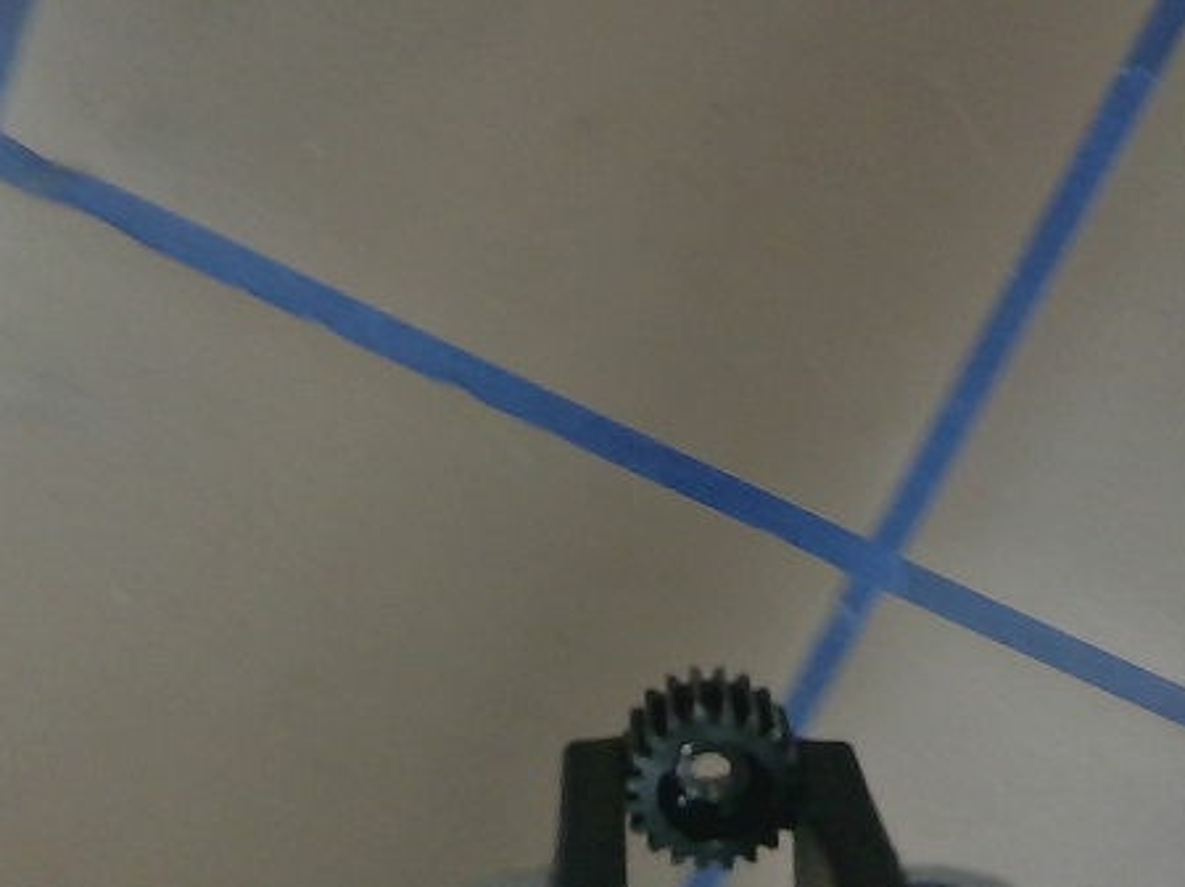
Q1. Measure the width of the small black gear from the image. I need it in inches.
A1. 0.8 inches

